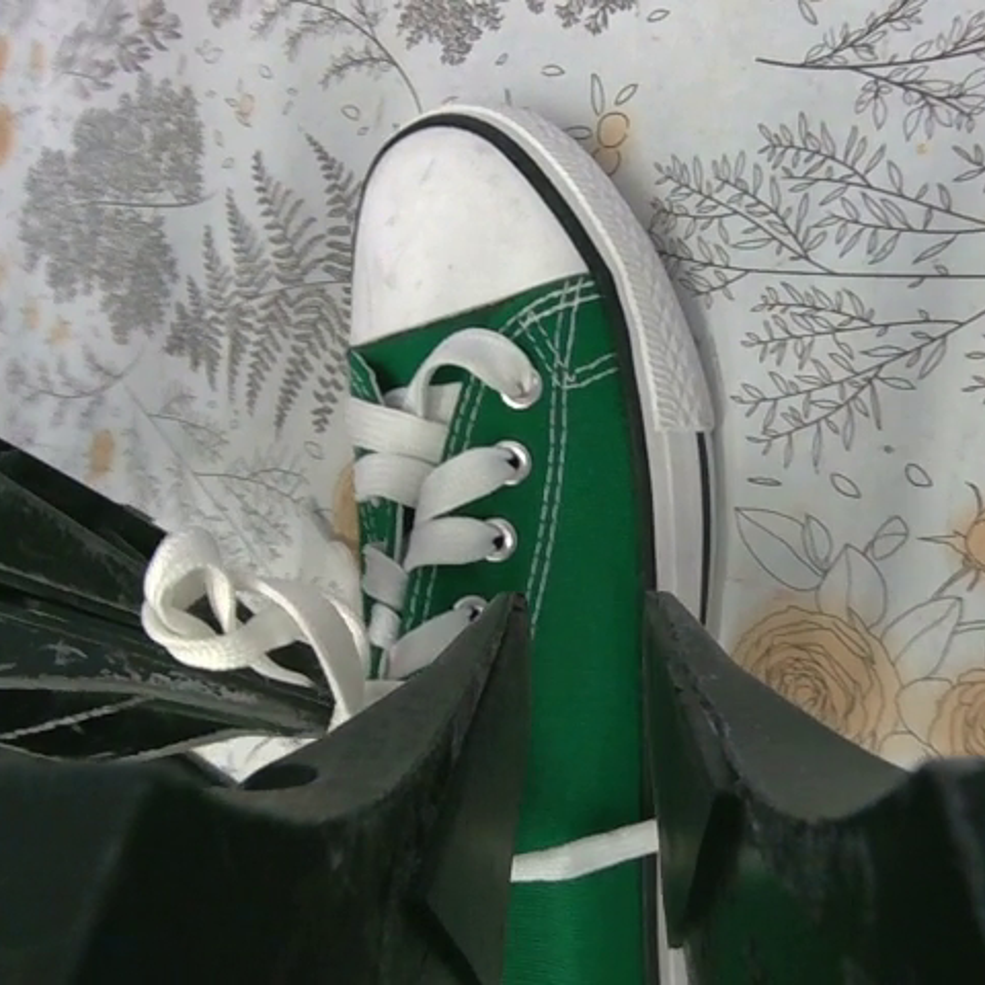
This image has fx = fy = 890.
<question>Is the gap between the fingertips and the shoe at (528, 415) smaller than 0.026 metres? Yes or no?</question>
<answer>no</answer>
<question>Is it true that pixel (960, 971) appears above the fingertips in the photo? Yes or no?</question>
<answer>no</answer>
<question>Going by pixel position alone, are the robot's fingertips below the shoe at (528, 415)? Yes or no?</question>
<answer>yes</answer>
